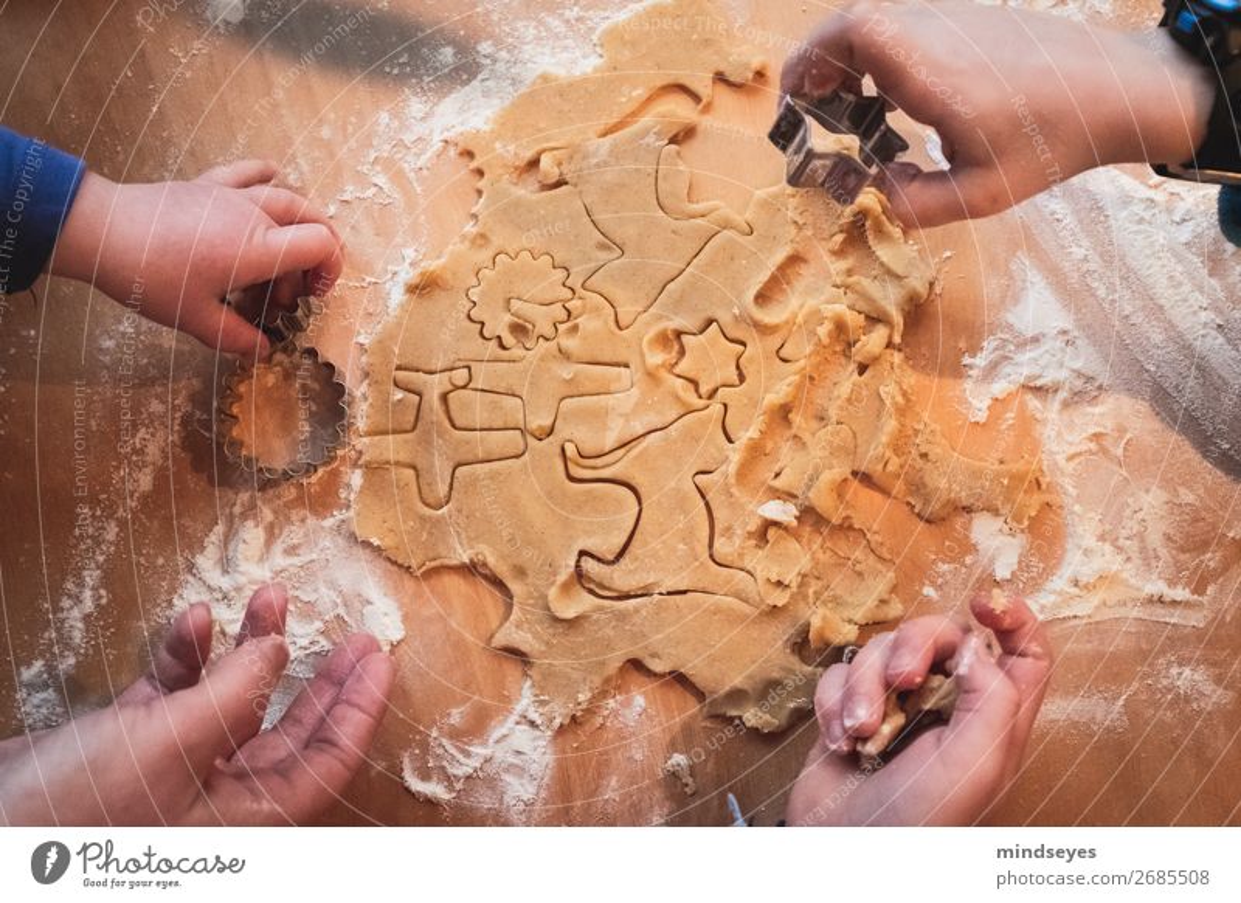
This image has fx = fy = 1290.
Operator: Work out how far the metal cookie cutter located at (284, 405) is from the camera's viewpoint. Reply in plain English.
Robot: The depth is 43.9cm.
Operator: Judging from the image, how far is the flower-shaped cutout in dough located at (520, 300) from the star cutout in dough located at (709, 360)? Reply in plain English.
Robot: I'd say 6.8cm.
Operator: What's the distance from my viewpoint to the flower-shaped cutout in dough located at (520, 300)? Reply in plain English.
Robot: Somewhere near 44.5cm.
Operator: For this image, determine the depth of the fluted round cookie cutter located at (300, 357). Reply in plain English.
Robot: The fluted round cookie cutter located at (300, 357) sits about 44.2cm away.
